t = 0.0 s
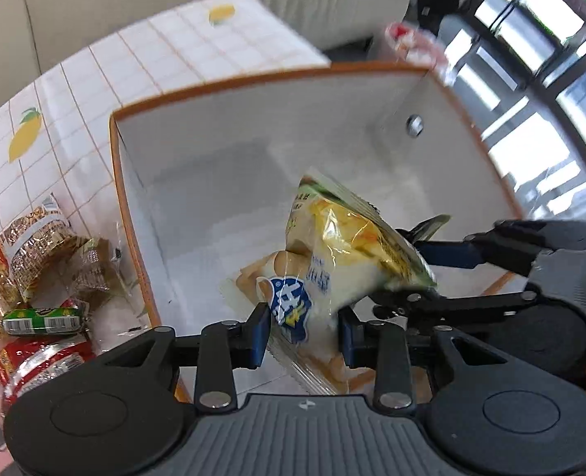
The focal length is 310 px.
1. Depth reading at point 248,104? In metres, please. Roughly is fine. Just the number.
0.20
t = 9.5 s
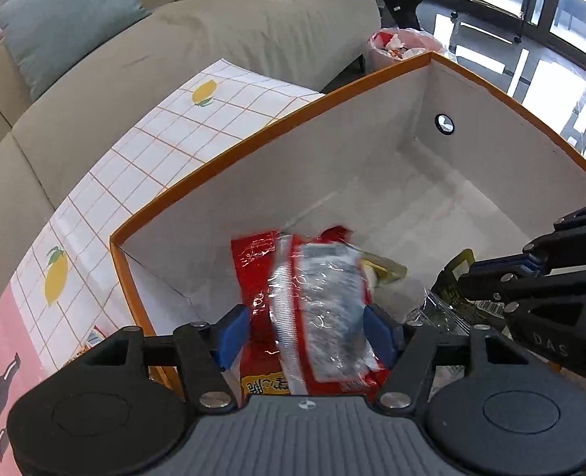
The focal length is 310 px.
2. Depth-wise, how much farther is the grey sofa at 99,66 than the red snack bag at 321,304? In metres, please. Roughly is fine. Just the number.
0.41
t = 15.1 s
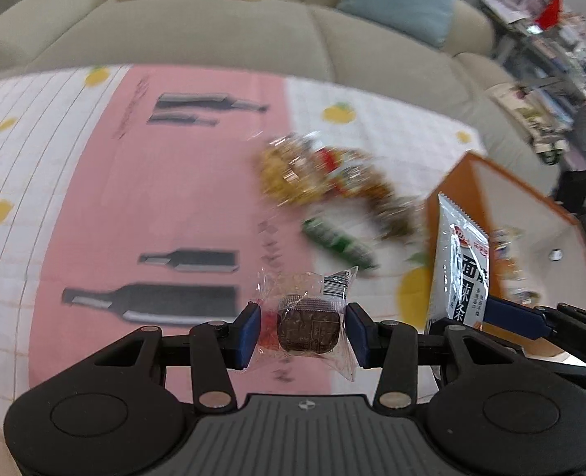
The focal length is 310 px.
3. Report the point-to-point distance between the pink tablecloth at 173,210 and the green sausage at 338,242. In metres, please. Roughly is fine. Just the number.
0.18
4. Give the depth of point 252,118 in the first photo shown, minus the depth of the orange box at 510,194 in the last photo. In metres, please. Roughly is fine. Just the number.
-0.14
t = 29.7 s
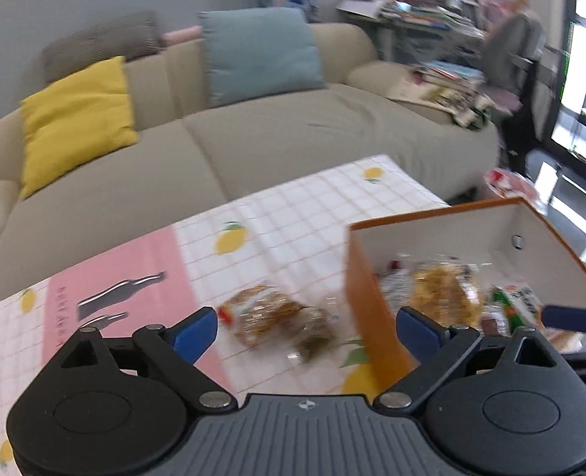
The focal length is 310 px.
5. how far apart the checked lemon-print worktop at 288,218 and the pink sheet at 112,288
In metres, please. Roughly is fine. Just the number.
0.33
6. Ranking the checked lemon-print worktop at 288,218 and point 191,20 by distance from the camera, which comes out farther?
point 191,20
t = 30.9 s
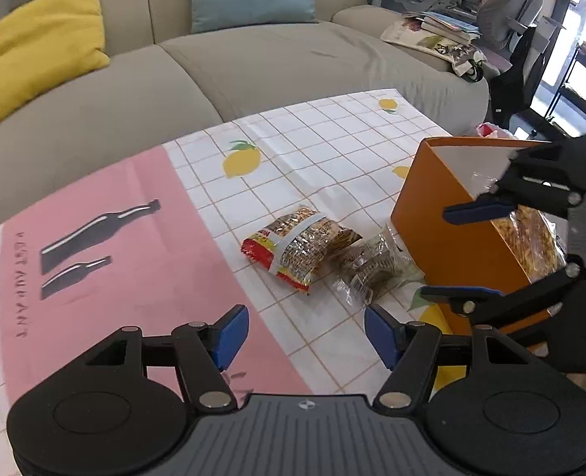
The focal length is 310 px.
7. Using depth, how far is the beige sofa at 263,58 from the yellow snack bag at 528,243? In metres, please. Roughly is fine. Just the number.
0.66
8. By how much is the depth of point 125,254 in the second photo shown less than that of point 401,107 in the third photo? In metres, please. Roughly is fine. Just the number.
0.41
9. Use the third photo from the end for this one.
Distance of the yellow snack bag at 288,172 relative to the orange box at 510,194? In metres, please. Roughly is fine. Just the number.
0.33
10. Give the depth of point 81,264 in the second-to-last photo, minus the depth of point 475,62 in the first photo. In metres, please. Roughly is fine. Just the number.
-0.94
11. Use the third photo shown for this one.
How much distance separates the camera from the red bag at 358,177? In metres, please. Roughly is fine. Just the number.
0.36
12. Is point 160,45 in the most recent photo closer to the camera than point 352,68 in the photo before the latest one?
Yes
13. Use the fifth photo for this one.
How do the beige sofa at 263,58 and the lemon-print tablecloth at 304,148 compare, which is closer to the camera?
lemon-print tablecloth
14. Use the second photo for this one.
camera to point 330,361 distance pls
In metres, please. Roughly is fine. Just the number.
0.13
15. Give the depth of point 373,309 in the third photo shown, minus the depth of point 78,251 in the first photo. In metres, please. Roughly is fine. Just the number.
0.11
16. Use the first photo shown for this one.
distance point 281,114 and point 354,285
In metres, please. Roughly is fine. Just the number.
0.17
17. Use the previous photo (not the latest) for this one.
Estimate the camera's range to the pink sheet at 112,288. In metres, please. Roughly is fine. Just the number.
0.44
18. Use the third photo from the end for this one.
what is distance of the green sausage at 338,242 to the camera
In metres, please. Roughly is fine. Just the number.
0.33
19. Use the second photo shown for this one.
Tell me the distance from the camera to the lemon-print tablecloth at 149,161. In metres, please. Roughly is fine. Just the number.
0.36
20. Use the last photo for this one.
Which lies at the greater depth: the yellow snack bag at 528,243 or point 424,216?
point 424,216
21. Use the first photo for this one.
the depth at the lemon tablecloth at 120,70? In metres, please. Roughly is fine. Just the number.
0.30
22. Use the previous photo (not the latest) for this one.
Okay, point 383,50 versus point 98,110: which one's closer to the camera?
point 98,110
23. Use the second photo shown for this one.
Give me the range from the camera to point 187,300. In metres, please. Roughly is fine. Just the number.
0.24
